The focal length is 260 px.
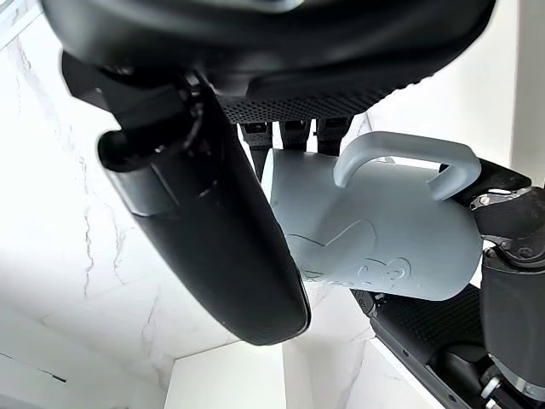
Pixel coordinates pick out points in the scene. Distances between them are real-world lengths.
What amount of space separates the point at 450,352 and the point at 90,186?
96.8cm

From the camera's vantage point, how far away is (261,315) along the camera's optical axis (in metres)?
0.082

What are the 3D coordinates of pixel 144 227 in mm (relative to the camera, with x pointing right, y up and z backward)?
(-32, -4, -63)

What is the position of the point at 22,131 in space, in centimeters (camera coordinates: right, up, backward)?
(-71.2, 22.4, -72.5)

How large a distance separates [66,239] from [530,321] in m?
1.199

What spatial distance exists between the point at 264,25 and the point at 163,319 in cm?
140.1

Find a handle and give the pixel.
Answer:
(409, 145)

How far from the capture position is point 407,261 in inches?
4.78

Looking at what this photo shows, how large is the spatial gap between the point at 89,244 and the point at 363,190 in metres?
1.109

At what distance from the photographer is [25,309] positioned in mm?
1174

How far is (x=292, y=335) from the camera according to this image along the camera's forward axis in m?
0.093

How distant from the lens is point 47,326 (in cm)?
124.7

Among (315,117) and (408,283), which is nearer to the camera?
(315,117)

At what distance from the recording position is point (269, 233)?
72 mm

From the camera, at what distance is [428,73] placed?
6.2cm

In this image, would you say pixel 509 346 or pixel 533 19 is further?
pixel 533 19

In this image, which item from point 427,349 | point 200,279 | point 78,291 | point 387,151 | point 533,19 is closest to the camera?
point 200,279

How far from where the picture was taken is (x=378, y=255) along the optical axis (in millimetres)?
119
